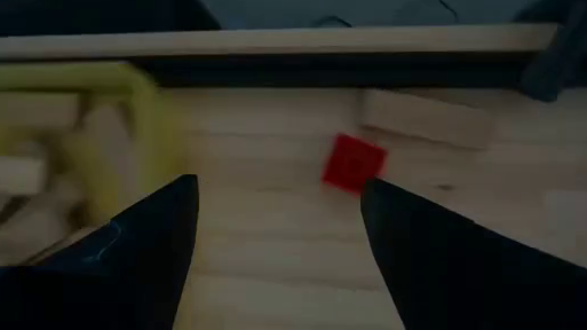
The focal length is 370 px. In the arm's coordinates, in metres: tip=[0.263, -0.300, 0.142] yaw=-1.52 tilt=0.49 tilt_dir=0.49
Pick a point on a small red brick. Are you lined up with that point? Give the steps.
Small red brick: pixel (354, 160)
Spot straight below the gripper: (313, 170)
Offset right in the image ≈ 0.026 m
Offset up in the image ≈ 0.006 m
Image right, in the arm's axes = (cos(yaw), sin(yaw)) = (cos(-1.52), sin(-1.52)) = (0.051, -0.999)
Image up, in the arm's axes = (-sin(yaw), cos(yaw)) = (0.999, 0.051)
Move = offset right * image right + offset up * image up = 0.026 * (0.051, -0.999) + 0.006 * (0.999, 0.051) = (0.007, -0.026) m
Target = tip + move = (0.263, -0.300) + (0.007, -0.026) = (0.270, -0.326) m
Distance to move = sqrt(0.007^2 + (-0.026)^2) = 0.027 m
Lined up (within 0.02 m)? 0.027 >= 0.02, so no
